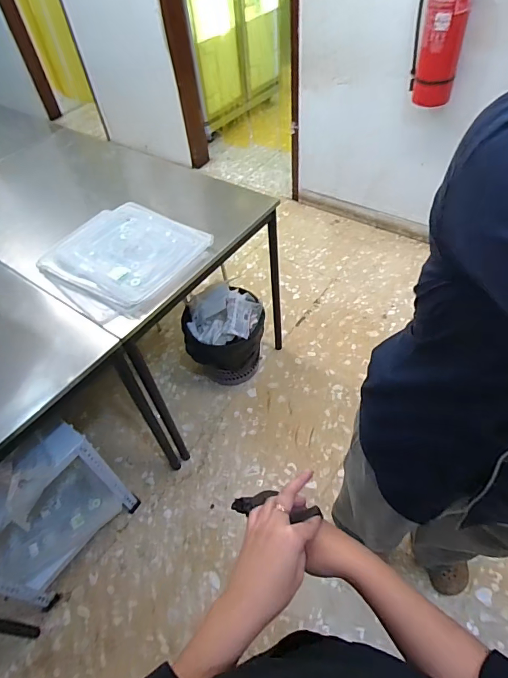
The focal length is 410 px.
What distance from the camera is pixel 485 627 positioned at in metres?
1.14

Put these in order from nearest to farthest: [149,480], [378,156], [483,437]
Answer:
[483,437] → [149,480] → [378,156]

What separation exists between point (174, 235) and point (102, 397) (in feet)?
2.81

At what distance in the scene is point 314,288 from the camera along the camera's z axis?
2.07 meters

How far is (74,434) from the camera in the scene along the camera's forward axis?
106.3 centimetres

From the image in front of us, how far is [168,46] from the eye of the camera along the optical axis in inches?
94.51

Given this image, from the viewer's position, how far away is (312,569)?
17.08 inches

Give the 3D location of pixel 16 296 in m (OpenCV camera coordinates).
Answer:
(-0.616, -0.110, 1.061)

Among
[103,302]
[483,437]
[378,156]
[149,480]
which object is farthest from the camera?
[378,156]

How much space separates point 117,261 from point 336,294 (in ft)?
3.96

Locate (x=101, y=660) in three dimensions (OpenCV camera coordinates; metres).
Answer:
(-0.429, 0.906, 1.153)

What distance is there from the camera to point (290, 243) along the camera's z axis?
7.528 ft

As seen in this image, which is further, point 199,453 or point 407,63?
point 407,63

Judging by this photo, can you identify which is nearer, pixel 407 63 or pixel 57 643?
pixel 57 643

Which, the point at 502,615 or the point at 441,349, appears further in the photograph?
the point at 502,615

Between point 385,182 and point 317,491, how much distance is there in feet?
5.66

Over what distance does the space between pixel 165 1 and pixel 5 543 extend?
265.7 cm

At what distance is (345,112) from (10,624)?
8.207ft

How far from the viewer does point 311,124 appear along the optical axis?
221.5 cm

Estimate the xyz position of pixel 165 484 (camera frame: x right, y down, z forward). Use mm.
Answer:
(-320, 522, 1470)

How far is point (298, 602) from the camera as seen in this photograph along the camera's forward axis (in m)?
1.19

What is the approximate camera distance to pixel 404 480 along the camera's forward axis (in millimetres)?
657

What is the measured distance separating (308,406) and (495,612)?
84.0 cm
